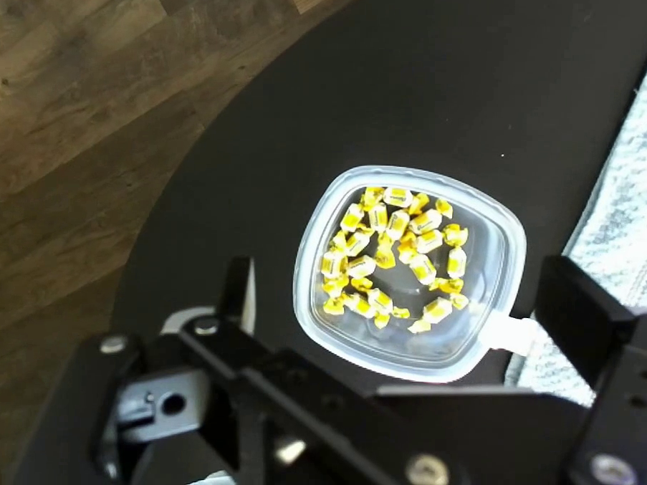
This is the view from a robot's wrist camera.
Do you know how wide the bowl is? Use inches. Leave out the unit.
7.1
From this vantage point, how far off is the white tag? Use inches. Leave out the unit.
18.4
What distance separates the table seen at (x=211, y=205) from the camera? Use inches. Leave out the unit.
19.7
